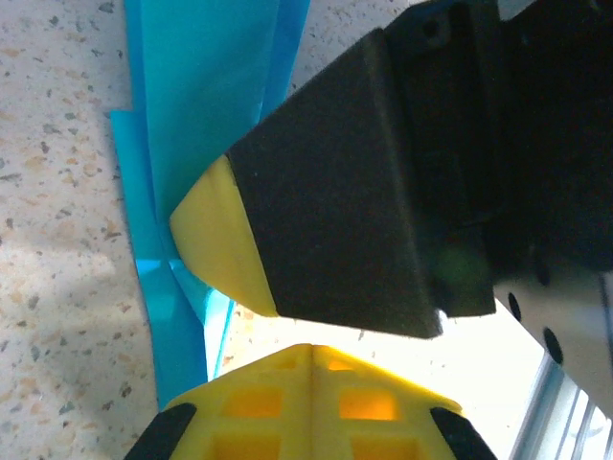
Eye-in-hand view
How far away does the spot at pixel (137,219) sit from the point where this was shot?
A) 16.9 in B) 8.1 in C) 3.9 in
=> C
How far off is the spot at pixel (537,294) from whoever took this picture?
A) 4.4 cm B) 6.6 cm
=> B
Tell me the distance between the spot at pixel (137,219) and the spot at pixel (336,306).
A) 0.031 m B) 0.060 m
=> B
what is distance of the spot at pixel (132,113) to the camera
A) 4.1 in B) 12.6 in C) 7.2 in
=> A
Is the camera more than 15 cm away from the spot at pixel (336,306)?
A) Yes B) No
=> B
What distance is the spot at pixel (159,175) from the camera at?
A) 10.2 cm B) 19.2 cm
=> A
